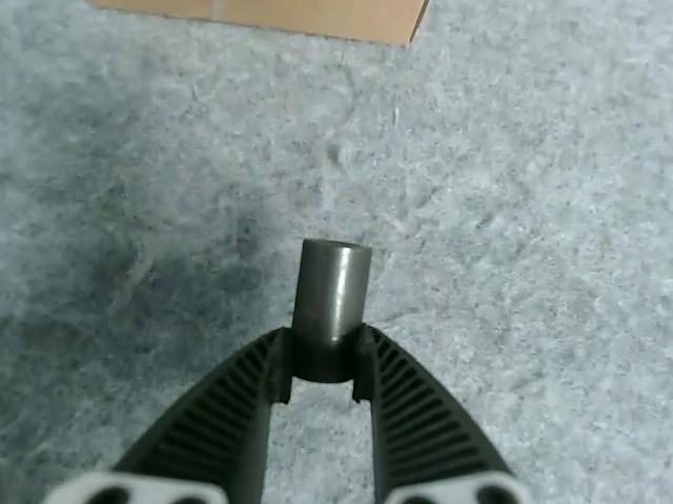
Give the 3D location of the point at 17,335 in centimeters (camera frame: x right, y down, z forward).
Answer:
(-11.6, 2.9, 16.6)

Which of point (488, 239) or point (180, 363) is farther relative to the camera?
point (488, 239)

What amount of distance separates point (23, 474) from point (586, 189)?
0.821 feet

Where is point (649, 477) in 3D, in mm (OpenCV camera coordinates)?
(117, 88, 184)

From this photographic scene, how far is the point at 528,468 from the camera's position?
7.02 inches

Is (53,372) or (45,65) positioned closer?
(53,372)

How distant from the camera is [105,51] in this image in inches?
8.14

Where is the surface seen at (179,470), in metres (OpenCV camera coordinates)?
(-0.028, 0.036, 0.079)

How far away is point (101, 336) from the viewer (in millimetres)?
170

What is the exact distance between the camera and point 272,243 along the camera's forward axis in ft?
0.626

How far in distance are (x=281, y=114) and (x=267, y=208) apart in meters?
0.046

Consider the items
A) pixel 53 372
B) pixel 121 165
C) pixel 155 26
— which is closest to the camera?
pixel 53 372

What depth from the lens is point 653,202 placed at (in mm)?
228

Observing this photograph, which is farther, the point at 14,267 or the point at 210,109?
the point at 210,109

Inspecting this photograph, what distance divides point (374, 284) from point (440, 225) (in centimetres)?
4.1

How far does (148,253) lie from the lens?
18.2 centimetres

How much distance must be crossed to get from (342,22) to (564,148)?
0.397 feet

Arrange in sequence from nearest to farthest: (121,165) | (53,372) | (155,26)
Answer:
(53,372), (121,165), (155,26)

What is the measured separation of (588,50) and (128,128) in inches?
9.14

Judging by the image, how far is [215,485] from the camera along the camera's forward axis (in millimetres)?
77

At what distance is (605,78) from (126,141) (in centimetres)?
23.6

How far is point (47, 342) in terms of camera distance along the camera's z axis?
0.167m

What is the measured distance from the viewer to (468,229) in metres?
0.207
